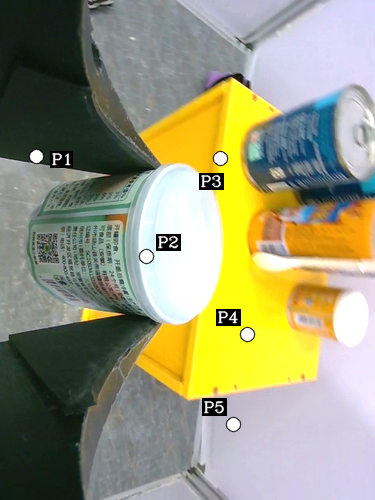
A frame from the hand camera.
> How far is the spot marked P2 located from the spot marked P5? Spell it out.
Seventy-four centimetres
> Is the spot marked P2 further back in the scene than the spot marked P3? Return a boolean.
False
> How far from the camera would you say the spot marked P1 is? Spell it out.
Eleven centimetres
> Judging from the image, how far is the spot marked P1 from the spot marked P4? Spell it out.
Thirty-one centimetres
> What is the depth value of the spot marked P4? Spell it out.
Thirty-five centimetres
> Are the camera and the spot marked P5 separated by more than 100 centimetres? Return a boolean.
False
